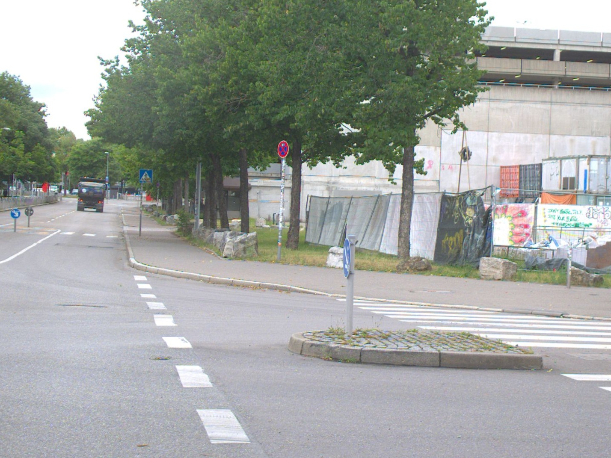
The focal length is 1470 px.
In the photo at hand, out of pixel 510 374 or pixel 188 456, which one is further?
pixel 510 374

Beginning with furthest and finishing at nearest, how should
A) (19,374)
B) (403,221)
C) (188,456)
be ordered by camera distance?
(403,221)
(19,374)
(188,456)

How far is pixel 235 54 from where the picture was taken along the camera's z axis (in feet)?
144

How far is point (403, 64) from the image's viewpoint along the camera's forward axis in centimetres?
3557

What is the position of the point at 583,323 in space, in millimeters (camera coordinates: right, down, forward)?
(4130, 1394, 21796)

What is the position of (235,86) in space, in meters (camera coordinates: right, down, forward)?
(-2.07, -4.19, 43.40)

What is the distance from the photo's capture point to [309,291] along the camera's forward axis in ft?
88.7

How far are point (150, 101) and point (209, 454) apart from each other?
43.7 m

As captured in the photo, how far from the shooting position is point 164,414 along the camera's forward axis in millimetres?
10610

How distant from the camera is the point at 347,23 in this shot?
36.6 m

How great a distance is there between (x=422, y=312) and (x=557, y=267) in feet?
37.3

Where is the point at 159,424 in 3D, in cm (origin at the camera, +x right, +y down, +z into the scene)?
(-100, 134, 1010)

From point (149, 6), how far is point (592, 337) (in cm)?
3525

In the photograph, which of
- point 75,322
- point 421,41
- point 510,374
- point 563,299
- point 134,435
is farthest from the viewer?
point 421,41

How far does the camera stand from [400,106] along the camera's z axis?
113 ft

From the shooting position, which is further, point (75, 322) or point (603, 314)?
point (603, 314)

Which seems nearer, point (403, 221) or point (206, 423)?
point (206, 423)

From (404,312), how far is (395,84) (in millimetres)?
14633

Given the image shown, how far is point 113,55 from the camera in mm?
53501

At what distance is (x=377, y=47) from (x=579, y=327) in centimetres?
1535

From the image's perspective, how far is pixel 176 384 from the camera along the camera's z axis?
1249 centimetres

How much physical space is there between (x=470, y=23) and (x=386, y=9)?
3863 millimetres

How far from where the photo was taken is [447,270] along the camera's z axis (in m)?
32.7
